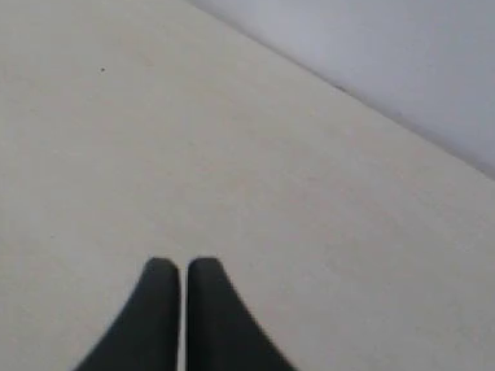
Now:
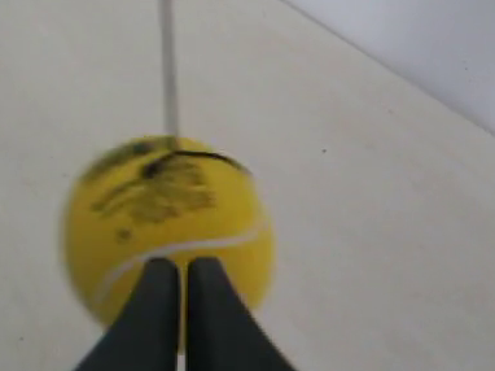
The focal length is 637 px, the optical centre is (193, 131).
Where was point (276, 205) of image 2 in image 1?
[59, 130]
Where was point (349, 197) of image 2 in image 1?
[128, 113]
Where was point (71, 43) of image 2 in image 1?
out of view
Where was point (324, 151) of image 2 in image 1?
[103, 72]
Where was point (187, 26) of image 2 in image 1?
out of view
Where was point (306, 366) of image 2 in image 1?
[93, 271]
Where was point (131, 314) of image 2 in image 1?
on the gripper
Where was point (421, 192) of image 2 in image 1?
[193, 100]
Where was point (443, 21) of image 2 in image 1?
out of view
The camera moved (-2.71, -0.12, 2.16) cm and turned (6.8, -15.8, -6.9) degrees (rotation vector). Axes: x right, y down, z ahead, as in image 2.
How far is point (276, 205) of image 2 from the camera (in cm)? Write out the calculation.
Same point in image 1: (59, 130)
Lens distortion: small
Without the rotation = (59, 130) rotated by (-6.8, 15.8, 6.9) degrees = (233, 200)
Parallax in x = 233 - 276 = -43 px
Pixels from centre = 233 - 193 = 40 px
Depth = (focal length * move right - pixels from centre * move ahead) / parallax = (637 * (-2.71) - 40 * 2.16) / (-43) = (-1726.27 - 86.4) / (-43) = -1812.67 / (-43) = 42.2 cm
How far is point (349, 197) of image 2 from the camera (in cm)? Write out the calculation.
Same point in image 1: (128, 113)
Lens distortion: small
Without the rotation = (128, 113) rotated by (-6.8, 15.8, 6.9) degrees = (303, 192)
Parallax in x = 303 - 349 = -46 px
Pixels from centre = 303 - 193 = 110 px
Depth = (focal length * move right - pixels from centre * move ahead) / parallax = (637 * (-2.71) - 110 * 2.16) / (-46) = (-1726.27 - 237.6) / (-46) = -1963.87 / (-46) = 42.7 cm
